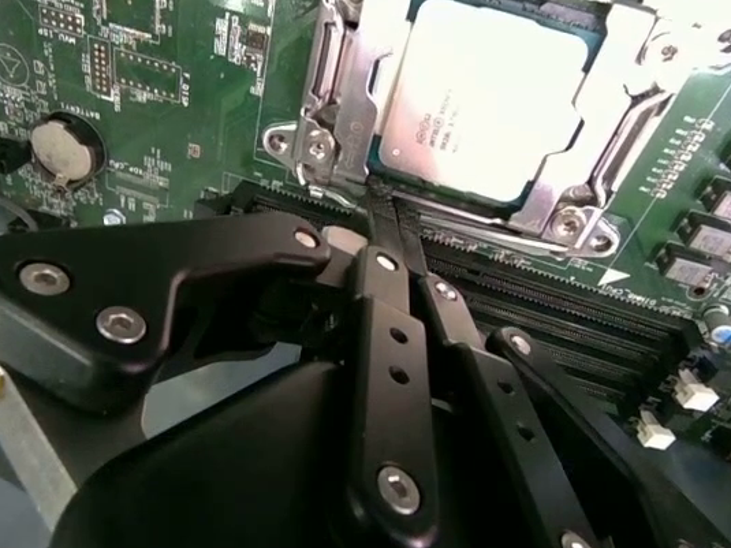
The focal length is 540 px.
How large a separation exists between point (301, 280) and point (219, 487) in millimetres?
51

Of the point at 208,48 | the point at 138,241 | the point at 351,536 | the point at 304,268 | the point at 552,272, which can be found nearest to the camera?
the point at 351,536

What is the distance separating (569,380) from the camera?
0.376 feet

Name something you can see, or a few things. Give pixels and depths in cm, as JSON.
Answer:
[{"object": "cpu", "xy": [488, 100], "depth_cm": 12.7}]

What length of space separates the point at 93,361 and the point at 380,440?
1.43 inches

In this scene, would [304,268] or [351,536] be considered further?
[304,268]

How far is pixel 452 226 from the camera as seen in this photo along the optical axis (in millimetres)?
156

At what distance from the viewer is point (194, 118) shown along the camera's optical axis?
0.153 metres

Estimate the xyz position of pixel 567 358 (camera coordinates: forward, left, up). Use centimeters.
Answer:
(17.5, -6.4, -2.7)

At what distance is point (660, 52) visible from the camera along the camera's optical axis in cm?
11.7

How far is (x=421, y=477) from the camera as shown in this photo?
66 mm

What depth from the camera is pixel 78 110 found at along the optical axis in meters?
0.158

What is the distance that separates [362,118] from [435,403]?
7.5cm

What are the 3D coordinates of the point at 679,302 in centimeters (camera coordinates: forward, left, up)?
(16.0, -9.1, -0.8)

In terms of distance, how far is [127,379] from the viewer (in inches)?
2.61

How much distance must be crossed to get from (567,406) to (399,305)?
0.037 m

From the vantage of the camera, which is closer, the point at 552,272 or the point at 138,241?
the point at 138,241

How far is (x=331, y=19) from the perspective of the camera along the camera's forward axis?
0.409 ft
